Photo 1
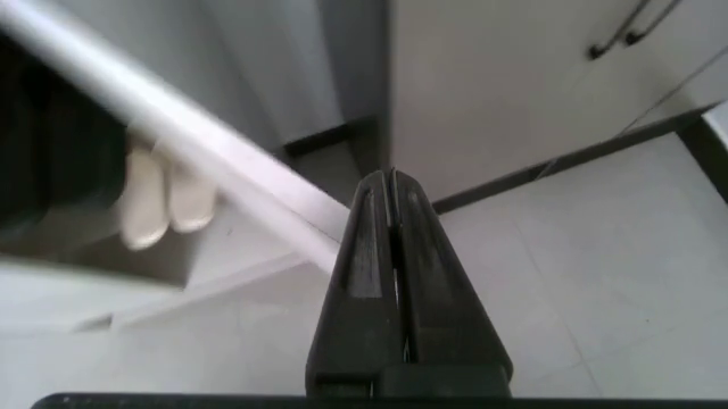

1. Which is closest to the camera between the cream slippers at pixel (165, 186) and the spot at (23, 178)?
The spot at (23, 178)
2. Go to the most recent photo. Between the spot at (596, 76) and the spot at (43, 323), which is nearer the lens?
The spot at (596, 76)
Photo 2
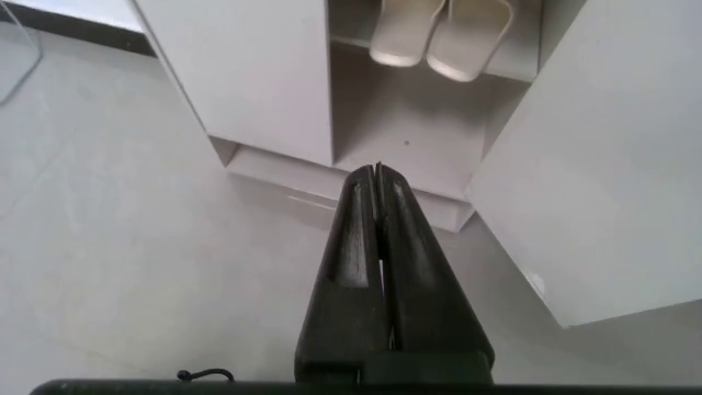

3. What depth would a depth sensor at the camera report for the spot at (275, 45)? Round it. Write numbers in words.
Forty-eight centimetres
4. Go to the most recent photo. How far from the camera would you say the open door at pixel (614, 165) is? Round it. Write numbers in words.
Thirty-nine centimetres
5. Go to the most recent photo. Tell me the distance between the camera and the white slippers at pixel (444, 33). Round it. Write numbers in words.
Fifty-three centimetres
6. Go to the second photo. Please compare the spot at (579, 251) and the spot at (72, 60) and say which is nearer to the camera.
The spot at (579, 251)
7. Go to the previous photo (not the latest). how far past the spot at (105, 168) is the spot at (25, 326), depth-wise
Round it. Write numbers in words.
Thirty centimetres
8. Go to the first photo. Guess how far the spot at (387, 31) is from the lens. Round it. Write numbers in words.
Thirty-one centimetres
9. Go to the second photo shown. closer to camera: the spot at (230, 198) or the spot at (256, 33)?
The spot at (256, 33)
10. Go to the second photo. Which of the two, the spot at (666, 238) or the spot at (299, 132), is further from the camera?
The spot at (299, 132)
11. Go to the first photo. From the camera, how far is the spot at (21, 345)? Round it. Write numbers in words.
Ninety-eight centimetres
